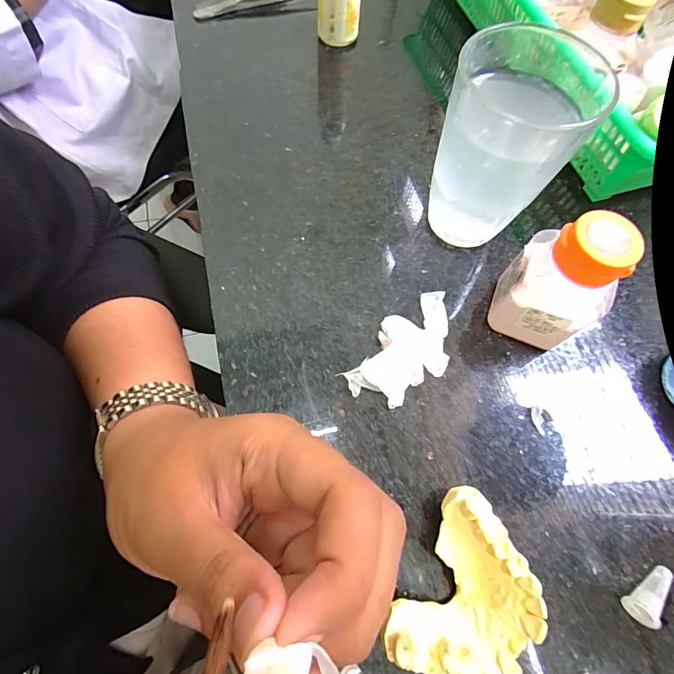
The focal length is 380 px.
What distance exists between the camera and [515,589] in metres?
0.155

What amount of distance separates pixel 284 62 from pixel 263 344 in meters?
0.240

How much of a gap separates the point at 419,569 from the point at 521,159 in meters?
0.188

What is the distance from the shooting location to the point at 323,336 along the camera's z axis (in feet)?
0.710

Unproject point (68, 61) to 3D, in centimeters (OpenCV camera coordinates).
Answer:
(-37.3, -38.4, 53.4)

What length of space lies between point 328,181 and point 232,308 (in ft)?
0.363

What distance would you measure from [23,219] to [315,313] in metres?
0.148

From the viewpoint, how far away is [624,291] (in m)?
0.232

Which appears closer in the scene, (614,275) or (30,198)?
(614,275)

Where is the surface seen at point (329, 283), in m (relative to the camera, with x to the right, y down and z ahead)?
(-0.005, -0.032, 0.229)

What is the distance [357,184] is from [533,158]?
0.394 feet

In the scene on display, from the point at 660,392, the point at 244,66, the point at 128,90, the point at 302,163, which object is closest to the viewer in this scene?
the point at 660,392

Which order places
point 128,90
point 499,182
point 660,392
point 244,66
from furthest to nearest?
point 128,90 > point 244,66 > point 660,392 > point 499,182

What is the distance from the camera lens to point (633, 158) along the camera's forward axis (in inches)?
8.70

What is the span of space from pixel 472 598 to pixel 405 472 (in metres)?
0.057

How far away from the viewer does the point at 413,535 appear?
7.05 inches

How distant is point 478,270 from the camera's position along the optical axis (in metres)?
0.236

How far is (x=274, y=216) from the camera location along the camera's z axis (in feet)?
0.811

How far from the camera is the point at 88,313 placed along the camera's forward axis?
0.212m

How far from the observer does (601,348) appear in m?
0.218

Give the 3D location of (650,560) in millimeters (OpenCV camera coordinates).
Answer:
(145, 104, 178)

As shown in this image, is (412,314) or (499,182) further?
(412,314)

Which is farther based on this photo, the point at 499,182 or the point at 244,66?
the point at 244,66
